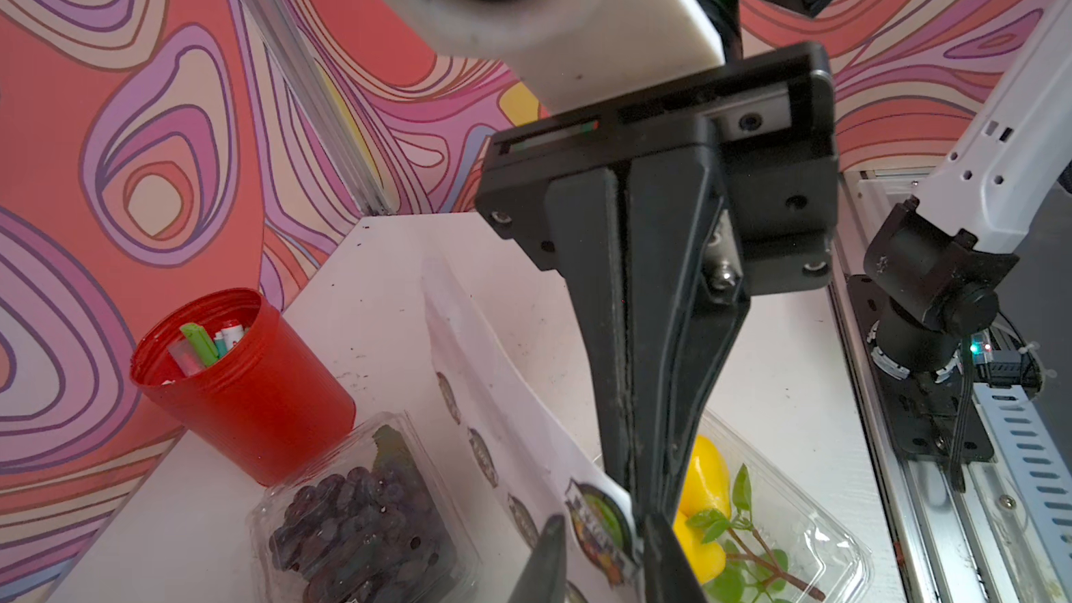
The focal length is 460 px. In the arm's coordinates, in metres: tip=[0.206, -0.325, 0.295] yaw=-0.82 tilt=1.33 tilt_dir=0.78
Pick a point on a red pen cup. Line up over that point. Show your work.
Red pen cup: pixel (262, 404)
Where the gripper would land: (608, 549)
Gap right in the picture ≈ -0.328 m
Gap up in the picture ≈ 0.199 m
Picture right, in the arm's axes = (cos(yaw), sin(yaw)) = (cos(-0.82), sin(-0.82)) = (0.682, -0.731)
Picture up, in the arm's axes = (-sin(yaw), cos(yaw)) = (0.731, 0.682)
Move = gap right × picture right + gap up × picture up = -0.328 × (0.682, -0.731) + 0.199 × (0.731, 0.682) = (-0.078, 0.375) m
Goal = tip + move = (0.206, -0.325) + (-0.078, 0.375) = (0.128, 0.050) m
Distance to move = √((-0.078)² + 0.375²) = 0.383 m
Already lined up (within 0.02 m)? 0.383 ≥ 0.02, so no
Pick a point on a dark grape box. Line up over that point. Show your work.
Dark grape box: pixel (367, 560)
Where the gripper would land: (608, 549)
Gap right in the picture ≈ -0.199 m
Gap up in the picture ≈ 0.084 m (as if seen from straight overhead; perspective puts the point's pixel below the landing spot)
Picture right, in the arm's axes = (cos(yaw), sin(yaw)) = (cos(-0.82), sin(-0.82)) = (0.682, -0.731)
Picture up, in the arm's axes = (-sin(yaw), cos(yaw)) = (0.731, 0.682)
Move = gap right × picture right + gap up × picture up = -0.199 × (0.682, -0.731) + 0.084 × (0.731, 0.682) = (-0.074, 0.203) m
Goal = tip + move = (0.206, -0.325) + (-0.074, 0.203) = (0.132, -0.122) m
Distance to move = √((-0.074)² + 0.203²) = 0.216 m
Already lined up (within 0.02 m)? 0.216 ≥ 0.02, so no
